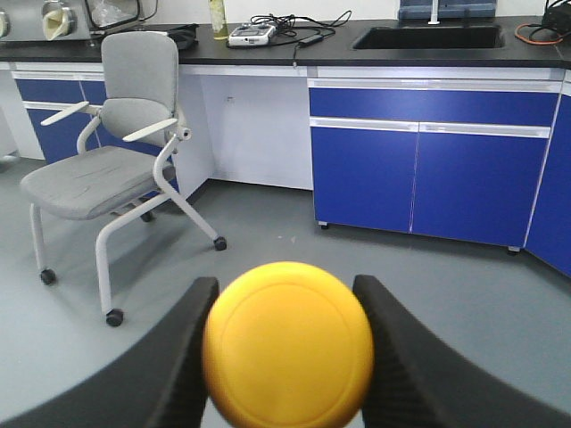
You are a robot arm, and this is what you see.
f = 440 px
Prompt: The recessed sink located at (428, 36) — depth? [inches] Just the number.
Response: 70.4

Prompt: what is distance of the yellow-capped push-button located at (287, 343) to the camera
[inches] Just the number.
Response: 3.5

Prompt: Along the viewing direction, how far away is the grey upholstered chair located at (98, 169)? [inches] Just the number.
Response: 65.4

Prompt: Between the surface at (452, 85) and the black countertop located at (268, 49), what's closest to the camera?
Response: surface at (452, 85)

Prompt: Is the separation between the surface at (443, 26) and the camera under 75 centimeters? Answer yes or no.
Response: No.

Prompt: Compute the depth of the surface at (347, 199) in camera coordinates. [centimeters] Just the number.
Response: 177.6

